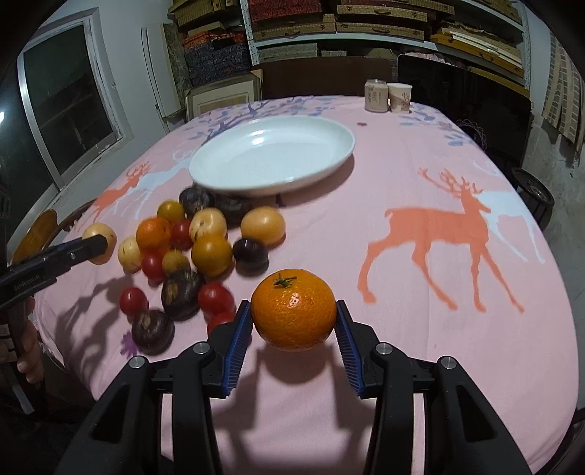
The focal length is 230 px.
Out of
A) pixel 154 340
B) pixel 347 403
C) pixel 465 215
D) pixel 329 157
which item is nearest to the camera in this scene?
pixel 347 403

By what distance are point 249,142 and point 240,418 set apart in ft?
1.376

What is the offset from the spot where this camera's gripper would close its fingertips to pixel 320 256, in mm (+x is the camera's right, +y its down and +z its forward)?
(23, -30, 76)

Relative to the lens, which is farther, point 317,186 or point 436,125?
point 436,125

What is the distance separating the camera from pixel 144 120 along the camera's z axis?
44.10 inches

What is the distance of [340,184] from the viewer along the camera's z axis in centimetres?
27.7

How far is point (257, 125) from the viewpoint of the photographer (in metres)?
0.395

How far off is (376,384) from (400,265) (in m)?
0.145

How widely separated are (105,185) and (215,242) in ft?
4.619

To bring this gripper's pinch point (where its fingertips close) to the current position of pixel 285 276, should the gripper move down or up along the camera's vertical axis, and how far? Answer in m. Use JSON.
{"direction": "up", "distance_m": 0.023}

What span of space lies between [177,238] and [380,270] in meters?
0.207

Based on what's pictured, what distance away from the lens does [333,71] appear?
104.0cm

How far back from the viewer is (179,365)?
6.4 cm

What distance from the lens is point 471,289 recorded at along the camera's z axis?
0.155 m

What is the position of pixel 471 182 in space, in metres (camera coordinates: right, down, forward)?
(0.270, -0.101, 0.252)

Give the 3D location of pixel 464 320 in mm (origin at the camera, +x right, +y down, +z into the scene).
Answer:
(141, 59, 140)

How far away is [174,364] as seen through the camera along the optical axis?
64 millimetres

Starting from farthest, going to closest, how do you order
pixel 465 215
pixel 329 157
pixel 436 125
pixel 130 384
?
pixel 436 125 > pixel 329 157 > pixel 465 215 > pixel 130 384

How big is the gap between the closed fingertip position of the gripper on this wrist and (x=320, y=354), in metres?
0.045

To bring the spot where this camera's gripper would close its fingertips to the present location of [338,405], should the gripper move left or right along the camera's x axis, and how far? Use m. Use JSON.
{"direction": "right", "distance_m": 0.028}

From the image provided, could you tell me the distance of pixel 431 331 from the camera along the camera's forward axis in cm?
14.2

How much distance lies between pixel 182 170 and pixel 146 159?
0.627 feet

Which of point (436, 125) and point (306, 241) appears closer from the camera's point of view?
point (306, 241)

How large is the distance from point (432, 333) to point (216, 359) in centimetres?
15.3

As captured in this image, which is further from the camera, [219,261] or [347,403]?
[219,261]

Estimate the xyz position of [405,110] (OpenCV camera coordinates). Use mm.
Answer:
(302, -378, 471)

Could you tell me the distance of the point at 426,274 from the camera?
175mm
